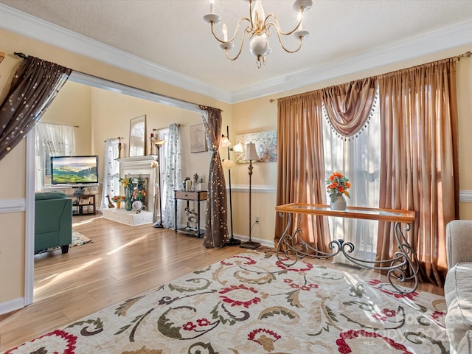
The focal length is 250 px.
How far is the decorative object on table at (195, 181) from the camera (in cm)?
491.4
